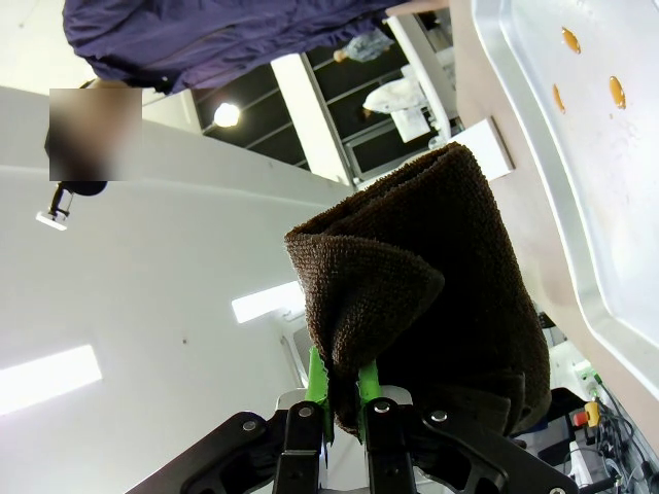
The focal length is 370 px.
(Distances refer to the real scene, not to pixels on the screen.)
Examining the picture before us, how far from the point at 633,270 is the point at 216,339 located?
256.7 cm

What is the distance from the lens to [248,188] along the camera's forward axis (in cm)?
352.0

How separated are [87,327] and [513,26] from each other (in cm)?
207.1

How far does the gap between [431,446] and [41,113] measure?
250.9 centimetres

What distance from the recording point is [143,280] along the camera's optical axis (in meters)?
2.093

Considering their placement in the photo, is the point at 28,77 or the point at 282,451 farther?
the point at 28,77

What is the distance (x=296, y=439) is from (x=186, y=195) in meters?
2.841

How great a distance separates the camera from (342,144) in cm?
657.2

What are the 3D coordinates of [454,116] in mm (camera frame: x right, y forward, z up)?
(640, 1753, 704)

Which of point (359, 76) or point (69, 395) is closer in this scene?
point (69, 395)

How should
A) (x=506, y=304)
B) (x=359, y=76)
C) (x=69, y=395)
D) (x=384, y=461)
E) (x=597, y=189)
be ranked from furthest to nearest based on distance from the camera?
1. (x=359, y=76)
2. (x=69, y=395)
3. (x=597, y=189)
4. (x=506, y=304)
5. (x=384, y=461)

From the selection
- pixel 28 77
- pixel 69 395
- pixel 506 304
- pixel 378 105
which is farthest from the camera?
pixel 378 105

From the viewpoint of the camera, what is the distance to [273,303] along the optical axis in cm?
328.8

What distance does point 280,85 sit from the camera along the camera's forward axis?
6.312 m

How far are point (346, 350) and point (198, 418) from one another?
2.363 meters

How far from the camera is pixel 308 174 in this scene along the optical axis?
199.75 inches

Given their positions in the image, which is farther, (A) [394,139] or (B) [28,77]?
(A) [394,139]

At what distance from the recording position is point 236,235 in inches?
122.52

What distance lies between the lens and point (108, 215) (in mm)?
1968

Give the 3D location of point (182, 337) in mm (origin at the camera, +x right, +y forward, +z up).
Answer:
(-933, 2230, -525)

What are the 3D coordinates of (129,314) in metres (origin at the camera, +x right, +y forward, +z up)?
(-1.146, 1.924, -0.342)

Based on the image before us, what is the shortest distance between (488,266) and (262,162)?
13.107 feet

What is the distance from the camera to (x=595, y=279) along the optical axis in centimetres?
32.6
